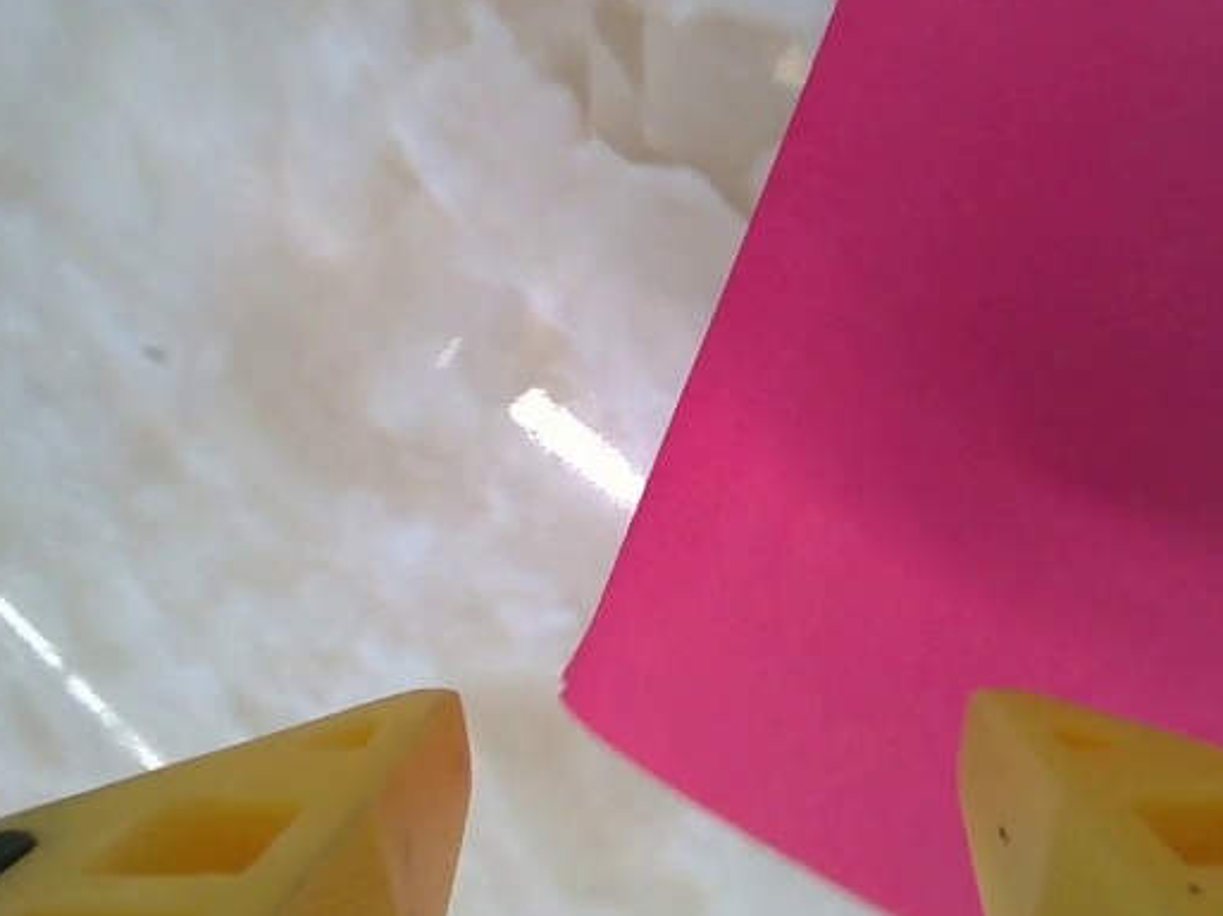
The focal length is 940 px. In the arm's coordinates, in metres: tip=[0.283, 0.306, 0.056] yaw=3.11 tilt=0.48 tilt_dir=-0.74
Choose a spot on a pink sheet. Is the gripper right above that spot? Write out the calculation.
Pink sheet: pixel (1078, 399)
Spot straight below the gripper: (838, 572)
Offset right in the image ≈ 0.032 m
Offset up in the image ≈ 0.028 m
Image right, in the arm's axes = (cos(yaw), sin(yaw)) = (cos(3.11), sin(3.11)) = (-1.000, 0.032)
Image up, in the arm's axes = (-sin(yaw), cos(yaw)) = (-0.032, -1.000)
Move = offset right × image right + offset up × image up = 0.032 × (-1.000, 0.032) + 0.028 × (-0.032, -1.000) = (-0.033, -0.027) m
Target = tip + move = (0.283, 0.306) + (-0.033, -0.027) = (0.250, 0.279) m
Distance to move = √((-0.033)² + (-0.027)²) = 0.043 m
Lined up (within 0.02 m)? 0.043 ≥ 0.02, so no
